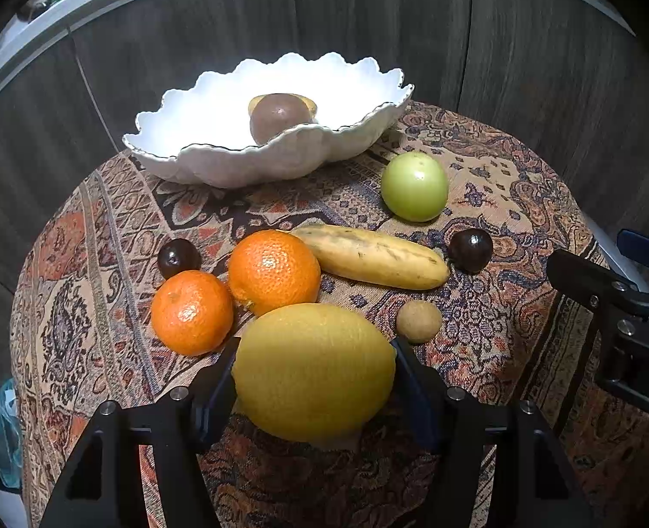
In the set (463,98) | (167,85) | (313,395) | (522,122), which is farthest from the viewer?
(167,85)

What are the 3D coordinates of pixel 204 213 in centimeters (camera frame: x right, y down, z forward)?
(-9.6, -4.1, 19.6)

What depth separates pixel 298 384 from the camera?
72 mm

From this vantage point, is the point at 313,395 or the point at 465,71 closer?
the point at 313,395

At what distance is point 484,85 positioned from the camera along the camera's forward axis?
26.8cm

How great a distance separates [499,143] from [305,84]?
10.03 inches

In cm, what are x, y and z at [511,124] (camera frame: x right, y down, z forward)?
(27.5, -20.7, 27.7)

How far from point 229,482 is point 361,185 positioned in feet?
0.705

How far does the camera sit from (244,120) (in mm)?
280

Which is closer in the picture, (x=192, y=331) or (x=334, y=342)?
(x=334, y=342)

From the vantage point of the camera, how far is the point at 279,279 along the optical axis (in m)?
0.115

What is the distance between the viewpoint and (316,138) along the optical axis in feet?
0.467

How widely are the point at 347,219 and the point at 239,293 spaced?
9.4 centimetres

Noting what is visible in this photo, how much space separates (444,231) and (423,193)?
1.38 inches

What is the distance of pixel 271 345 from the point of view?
7.8 centimetres

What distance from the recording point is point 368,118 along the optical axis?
0.489 feet

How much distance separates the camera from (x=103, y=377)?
0.373 feet
